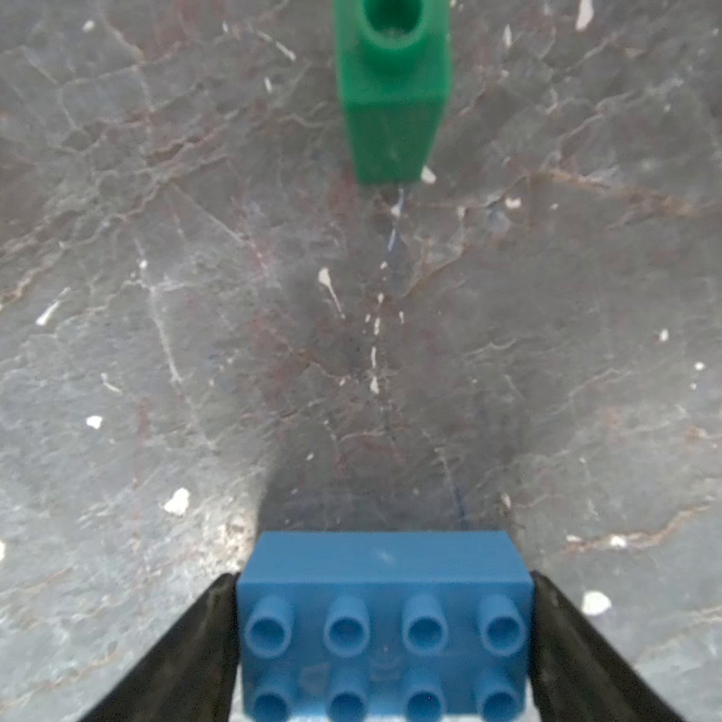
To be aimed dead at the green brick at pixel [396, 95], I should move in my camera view up.
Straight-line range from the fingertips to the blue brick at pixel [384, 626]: 1.1 centimetres.
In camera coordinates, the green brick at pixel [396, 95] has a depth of 5.5 centimetres.
